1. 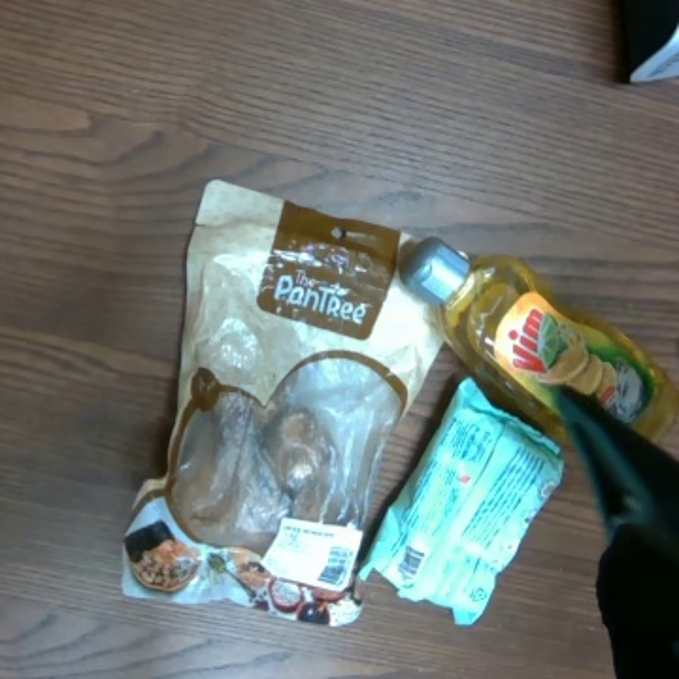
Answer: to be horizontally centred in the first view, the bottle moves left.
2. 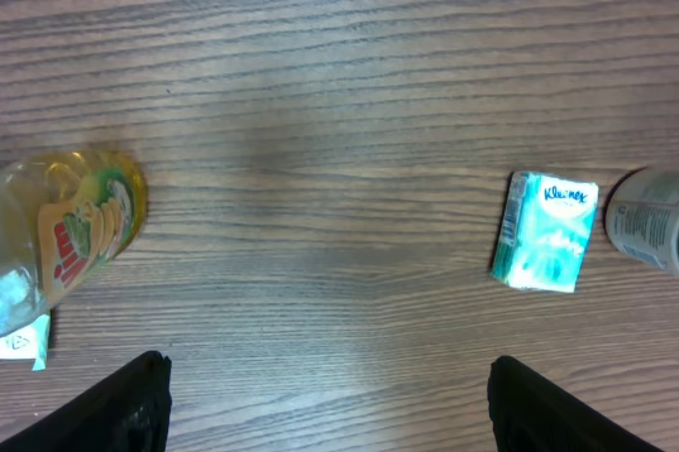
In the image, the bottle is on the left.
